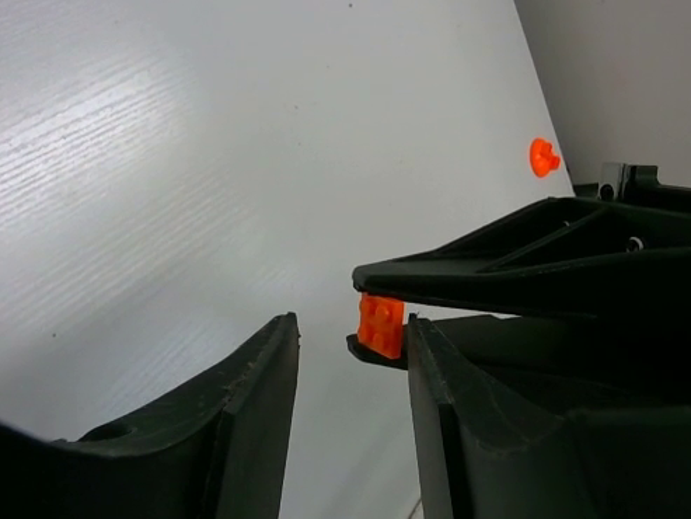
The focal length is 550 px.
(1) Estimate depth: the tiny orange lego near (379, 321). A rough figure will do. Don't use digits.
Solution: sixteen centimetres
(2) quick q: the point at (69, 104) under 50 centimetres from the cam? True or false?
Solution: true
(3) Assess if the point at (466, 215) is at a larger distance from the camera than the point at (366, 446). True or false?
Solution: true
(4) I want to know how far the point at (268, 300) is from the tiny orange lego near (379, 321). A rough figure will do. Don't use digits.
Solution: twenty-three centimetres
